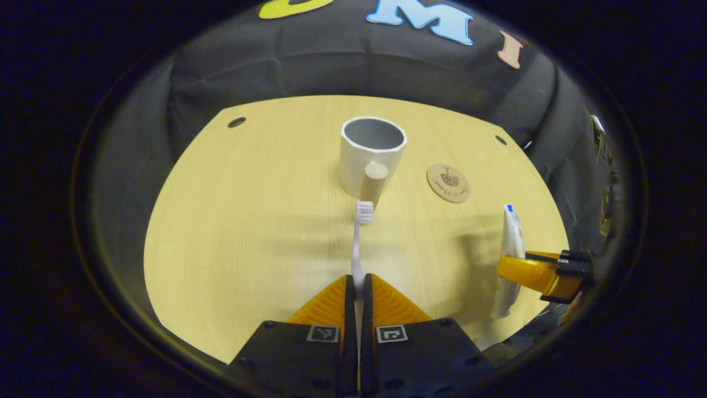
Prompt: Say whether the coaster at 448,182 sits closer to the lens than the cup at 370,157 does. Return a boolean.
Response: false

Prompt: Can you measure the coaster at 448,182 to the counter at 249,231? A rough figure will do. Reply in plain English.
Response: Going straight from the coaster at 448,182 to the counter at 249,231 covers 0.37 m.

Prompt: Which of these is closer to the viewer: point 280,324 or the counter at 249,231? Reply in plain English.
Response: Between the counter at 249,231 and point 280,324, the nearer to the camera turns out to be point 280,324.

Prompt: What distance separates point 421,177 from the camera? A rough figure will do. Reply in plain English.
Response: The distance between the lens and point 421,177 is 0.33 m.

Prompt: Give the depth of point 471,166 relative to the camera. A rough figure will do. Reply in plain English.
Response: Point 471,166 has a depth from the camera of 0.37 m.

